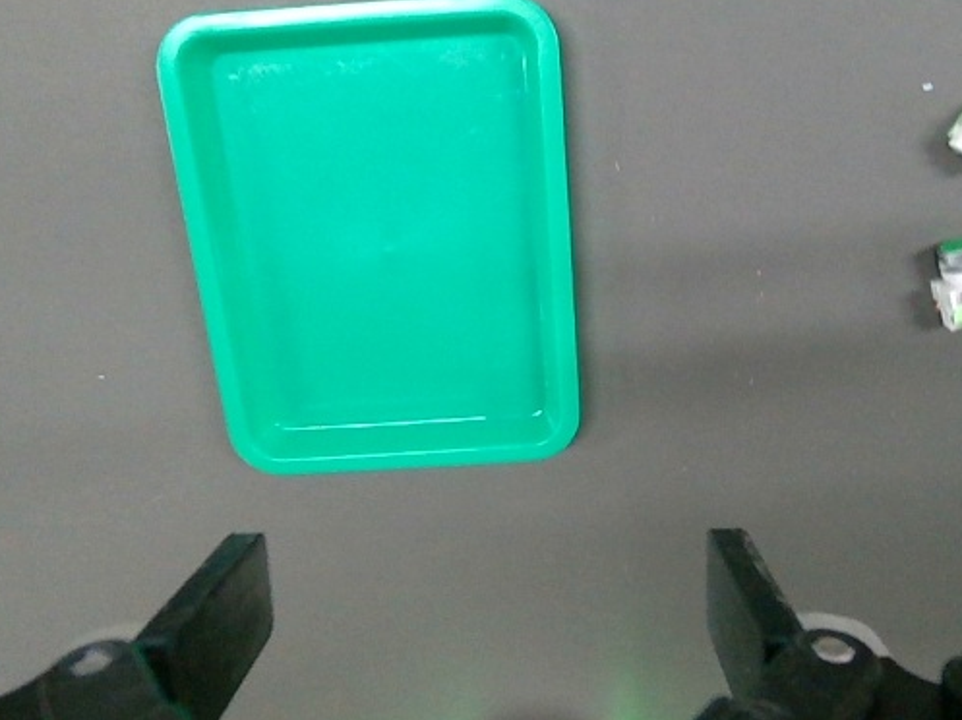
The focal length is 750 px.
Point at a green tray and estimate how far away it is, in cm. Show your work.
Pixel: (370, 151)
Edge pixels: (354, 5), (388, 466)
Size in the image = sqrt((388 - 354)^2 + (466 - 5)^2) = 462 px
Real size ≈ 32.9 cm
Distance from the camera = focal length * real size / size in the image = 750 * 32.9 / 462 = 53.4 cm
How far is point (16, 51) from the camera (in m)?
0.509
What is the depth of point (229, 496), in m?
0.608
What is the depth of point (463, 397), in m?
0.582
